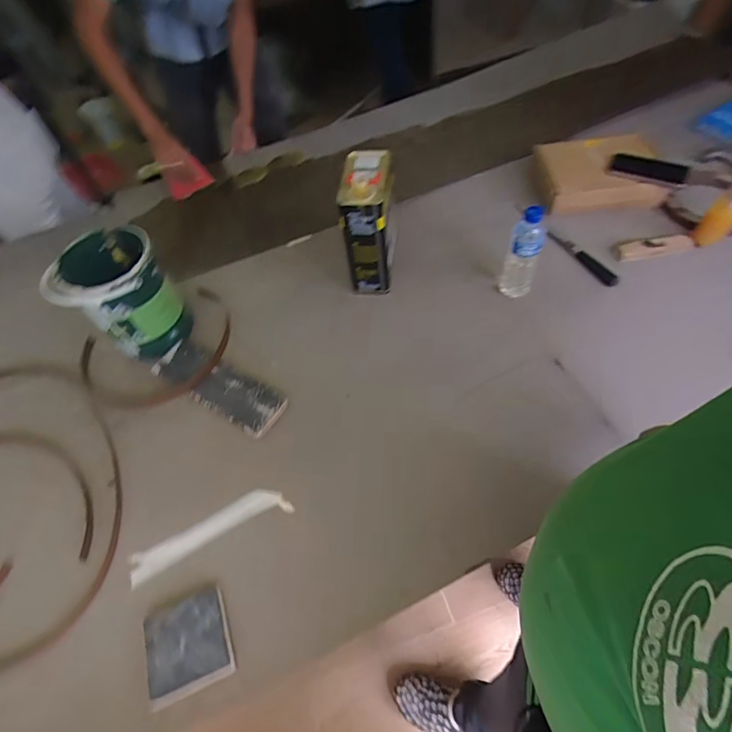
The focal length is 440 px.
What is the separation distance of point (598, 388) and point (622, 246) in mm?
354

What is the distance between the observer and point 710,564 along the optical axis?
0.205 metres

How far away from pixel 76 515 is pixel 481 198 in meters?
1.123

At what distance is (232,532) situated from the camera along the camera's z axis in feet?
2.403

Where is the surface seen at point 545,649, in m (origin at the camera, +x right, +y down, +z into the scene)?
(0.128, 0.202, 0.315)

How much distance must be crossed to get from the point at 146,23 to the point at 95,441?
1154mm

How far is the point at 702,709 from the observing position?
0.577ft

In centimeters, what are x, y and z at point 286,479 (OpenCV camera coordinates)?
(-13.6, 19.3, 75.4)

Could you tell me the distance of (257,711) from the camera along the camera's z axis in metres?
1.050

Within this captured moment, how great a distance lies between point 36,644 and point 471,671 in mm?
931

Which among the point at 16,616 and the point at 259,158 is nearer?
the point at 16,616

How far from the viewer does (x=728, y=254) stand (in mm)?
934

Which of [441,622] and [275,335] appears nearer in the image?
[275,335]

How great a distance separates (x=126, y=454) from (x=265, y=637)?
0.407 metres

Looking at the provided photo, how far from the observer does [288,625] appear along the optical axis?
682mm

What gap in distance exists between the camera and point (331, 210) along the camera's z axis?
45.45 inches

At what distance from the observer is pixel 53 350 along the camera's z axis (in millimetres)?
995

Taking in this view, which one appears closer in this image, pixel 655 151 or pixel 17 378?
pixel 17 378

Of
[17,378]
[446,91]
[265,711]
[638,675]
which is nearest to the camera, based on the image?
[638,675]

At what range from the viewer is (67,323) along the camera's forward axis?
100.3 cm

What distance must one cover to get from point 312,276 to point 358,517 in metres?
0.574

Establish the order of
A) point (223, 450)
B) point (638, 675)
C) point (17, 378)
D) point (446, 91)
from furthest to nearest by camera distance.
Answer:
point (446, 91), point (17, 378), point (223, 450), point (638, 675)

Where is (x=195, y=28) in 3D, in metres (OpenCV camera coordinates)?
(-0.488, -0.966, 1.266)
